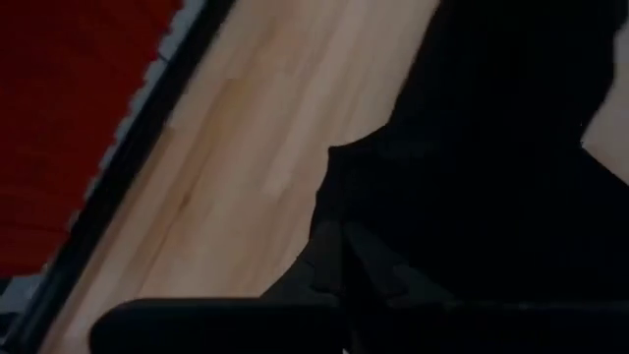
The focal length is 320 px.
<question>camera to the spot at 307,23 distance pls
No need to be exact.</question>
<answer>The camera is 14 inches from the spot at 307,23.</answer>
